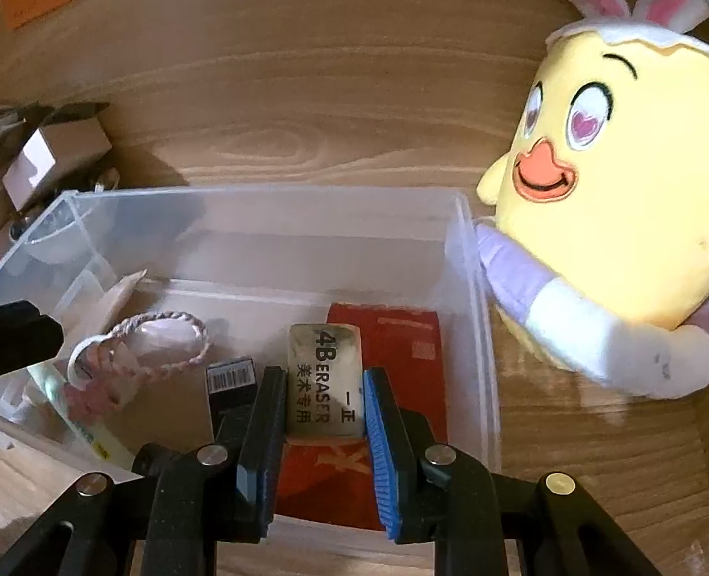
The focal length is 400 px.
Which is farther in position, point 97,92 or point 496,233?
point 97,92

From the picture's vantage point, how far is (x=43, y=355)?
0.408 feet

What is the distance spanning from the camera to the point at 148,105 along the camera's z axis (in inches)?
10.03

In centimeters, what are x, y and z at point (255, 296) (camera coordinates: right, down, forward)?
(-6.3, 0.5, 24.8)

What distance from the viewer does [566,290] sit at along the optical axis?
130 millimetres

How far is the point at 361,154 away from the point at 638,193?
0.196 m

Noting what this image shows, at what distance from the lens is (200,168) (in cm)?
29.2

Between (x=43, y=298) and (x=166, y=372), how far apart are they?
0.112 meters

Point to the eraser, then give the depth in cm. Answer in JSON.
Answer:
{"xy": [327, 381], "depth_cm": 11.8}

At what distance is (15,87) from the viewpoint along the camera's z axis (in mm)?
233

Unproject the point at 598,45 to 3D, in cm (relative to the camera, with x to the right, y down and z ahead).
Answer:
(10.6, -10.0, 12.0)

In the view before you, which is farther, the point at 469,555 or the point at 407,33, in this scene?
the point at 407,33

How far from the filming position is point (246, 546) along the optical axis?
0.463ft

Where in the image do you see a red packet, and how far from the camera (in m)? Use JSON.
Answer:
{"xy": [392, 342], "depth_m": 0.187}

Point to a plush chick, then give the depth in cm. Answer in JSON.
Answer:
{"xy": [629, 203], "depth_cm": 11.9}

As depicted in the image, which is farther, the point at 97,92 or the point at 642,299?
the point at 97,92

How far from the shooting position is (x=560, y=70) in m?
0.140

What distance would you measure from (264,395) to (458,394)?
0.086 m

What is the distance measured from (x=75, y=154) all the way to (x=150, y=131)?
65 mm

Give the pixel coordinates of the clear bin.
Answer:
[476, 307]

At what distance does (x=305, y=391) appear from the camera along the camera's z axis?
11.5cm
